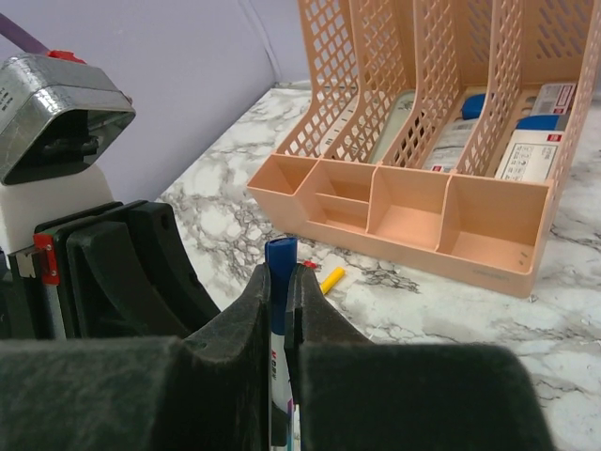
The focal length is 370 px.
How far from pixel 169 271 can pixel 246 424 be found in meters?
0.122

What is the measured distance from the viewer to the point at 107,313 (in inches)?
5.76

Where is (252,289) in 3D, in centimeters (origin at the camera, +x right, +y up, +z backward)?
(-1.5, -1.9, -11.3)

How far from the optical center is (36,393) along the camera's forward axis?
0.103ft

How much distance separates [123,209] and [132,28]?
621 millimetres

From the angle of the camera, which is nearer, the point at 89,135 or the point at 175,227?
the point at 89,135

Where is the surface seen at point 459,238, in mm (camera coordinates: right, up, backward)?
(173, -12, -405)

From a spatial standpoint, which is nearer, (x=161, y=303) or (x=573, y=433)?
(x=161, y=303)

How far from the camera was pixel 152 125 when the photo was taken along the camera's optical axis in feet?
2.342

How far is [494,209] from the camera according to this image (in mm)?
356

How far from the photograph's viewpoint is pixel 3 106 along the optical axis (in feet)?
0.385

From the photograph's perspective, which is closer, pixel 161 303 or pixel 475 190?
pixel 161 303

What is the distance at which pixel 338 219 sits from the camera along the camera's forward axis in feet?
1.542

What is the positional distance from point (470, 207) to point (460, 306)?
0.099 metres

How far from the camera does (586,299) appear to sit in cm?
31.9

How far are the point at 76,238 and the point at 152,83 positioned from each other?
653 millimetres

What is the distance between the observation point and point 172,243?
179 mm

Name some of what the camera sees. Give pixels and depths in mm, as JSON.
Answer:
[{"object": "peach organiser", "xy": [403, 207], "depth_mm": 431}]
